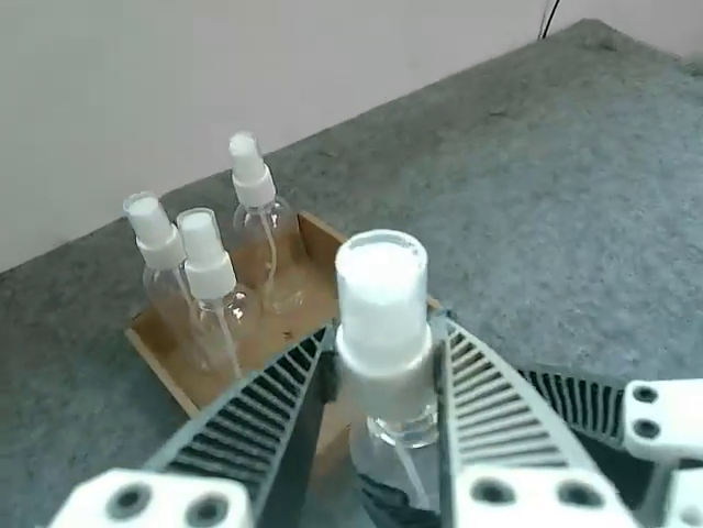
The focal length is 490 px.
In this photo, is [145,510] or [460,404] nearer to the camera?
[145,510]

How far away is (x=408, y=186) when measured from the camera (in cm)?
45.6

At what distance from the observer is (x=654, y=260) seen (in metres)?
0.373

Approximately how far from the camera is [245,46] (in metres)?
0.428

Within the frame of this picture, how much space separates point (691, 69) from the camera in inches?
21.55

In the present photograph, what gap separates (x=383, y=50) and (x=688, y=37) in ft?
2.160

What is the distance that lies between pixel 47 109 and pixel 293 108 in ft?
0.694

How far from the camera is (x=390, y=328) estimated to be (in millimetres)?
111

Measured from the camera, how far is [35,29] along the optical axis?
339 mm

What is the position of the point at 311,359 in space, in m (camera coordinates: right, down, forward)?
(-0.010, 0.023, 0.119)

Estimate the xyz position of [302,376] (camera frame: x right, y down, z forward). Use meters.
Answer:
(-0.011, 0.026, 0.113)

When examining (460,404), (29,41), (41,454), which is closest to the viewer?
(460,404)

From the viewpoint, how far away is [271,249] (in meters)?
0.330

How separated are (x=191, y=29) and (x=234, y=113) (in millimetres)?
82

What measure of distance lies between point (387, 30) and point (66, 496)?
470mm

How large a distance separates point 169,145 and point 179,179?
0.120ft

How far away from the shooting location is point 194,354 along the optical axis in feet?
1.086

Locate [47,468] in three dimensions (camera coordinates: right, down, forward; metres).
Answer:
(-0.187, 0.125, 0.306)

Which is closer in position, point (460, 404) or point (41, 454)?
point (460, 404)

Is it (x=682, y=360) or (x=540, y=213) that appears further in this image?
(x=540, y=213)

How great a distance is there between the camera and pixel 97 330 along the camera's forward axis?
37.4 centimetres

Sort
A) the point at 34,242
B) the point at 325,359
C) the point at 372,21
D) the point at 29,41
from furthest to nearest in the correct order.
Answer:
the point at 372,21 > the point at 34,242 > the point at 29,41 > the point at 325,359

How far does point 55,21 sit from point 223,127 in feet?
0.501
